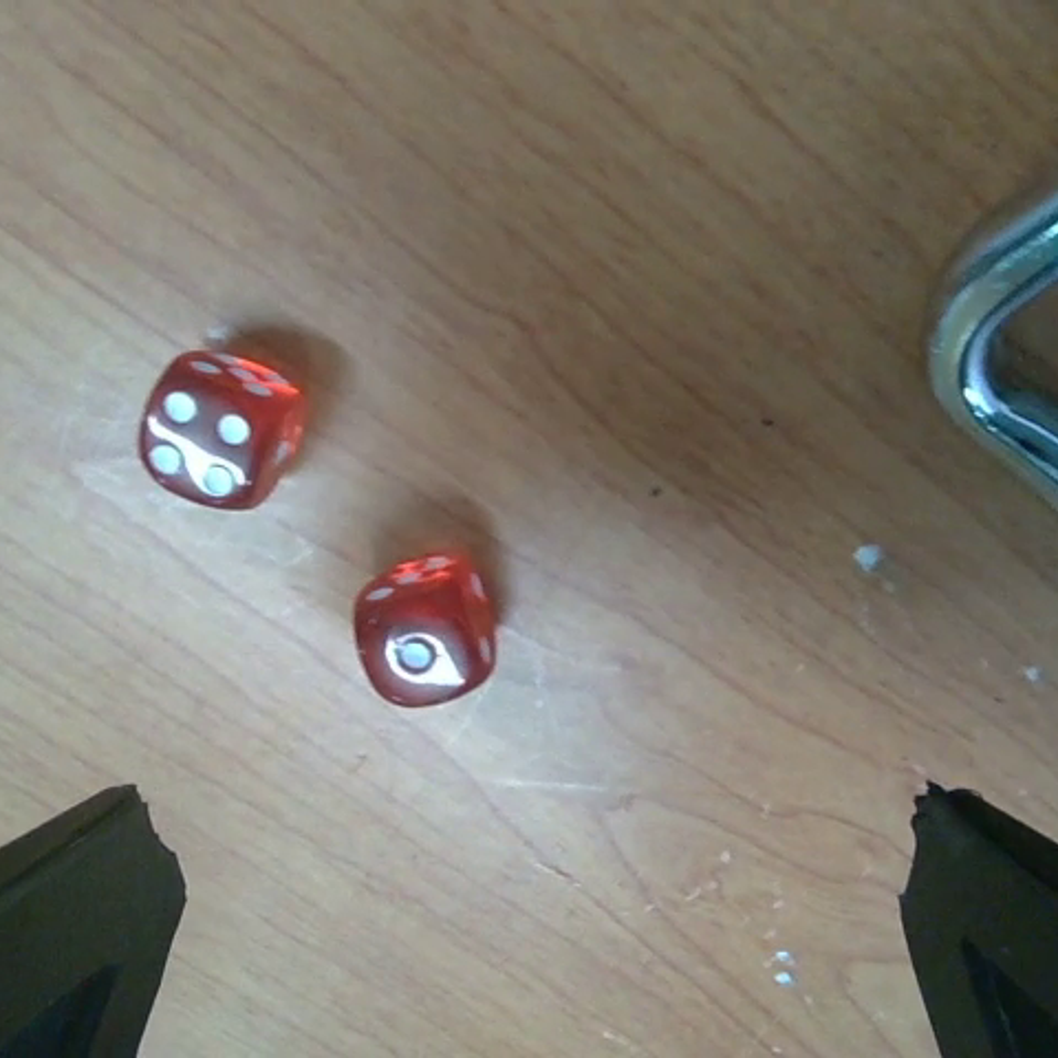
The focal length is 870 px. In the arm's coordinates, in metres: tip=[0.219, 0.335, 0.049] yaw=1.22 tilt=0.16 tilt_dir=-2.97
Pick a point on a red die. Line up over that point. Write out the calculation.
Red die: pixel (424, 618)
Where the gripper would land: (556, 677)
Error right in the picture: about -0.015 m
Error up in the picture: about 0.016 m
Picture right, in the arm's axes = (cos(yaw), sin(yaw)) = (cos(1.22), sin(1.22)) = (0.344, 0.939)
Picture up, in the arm's axes = (-sin(yaw), cos(yaw)) = (-0.939, 0.344)
Move = error right * picture right + error up * picture up = -0.015 * (0.344, 0.939) + 0.016 * (-0.939, 0.344) = (-0.020, -0.009) m
New position = tip + move = (0.219, 0.335) + (-0.020, -0.009) = (0.199, 0.326) m
Length of the move = sqrt((-0.020)^2 + (-0.009)^2) = 0.022 m
Lined up already (within 0.02 m)? 0.022 >= 0.02, so no
